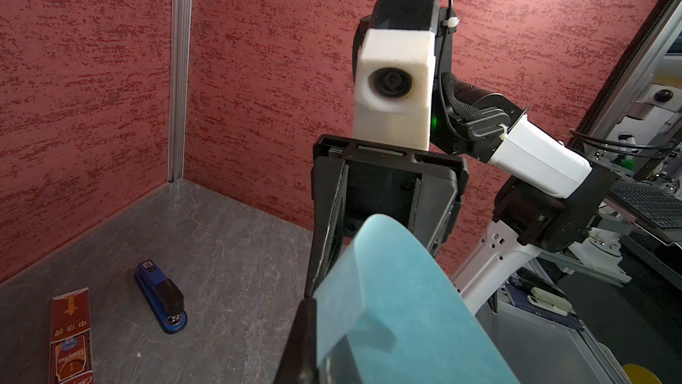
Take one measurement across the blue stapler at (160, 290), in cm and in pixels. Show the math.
Actual span ≈ 15.1 cm
Edge pixels: (144, 261), (181, 329)
Span in the image = √((181 - 144)² + (329 - 261)²) = 77 px
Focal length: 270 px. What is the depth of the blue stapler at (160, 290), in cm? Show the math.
Depth = focal length × actual span / span in the image = 270 × 15.1 / 77 = 52.9 cm
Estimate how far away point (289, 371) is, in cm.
6.4
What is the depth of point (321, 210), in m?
0.157
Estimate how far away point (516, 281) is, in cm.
83.2
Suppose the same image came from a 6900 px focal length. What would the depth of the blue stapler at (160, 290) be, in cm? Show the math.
Depth = focal length × actual span / span in the image = 6900 × 15.1 / 77 = 1353.1 cm
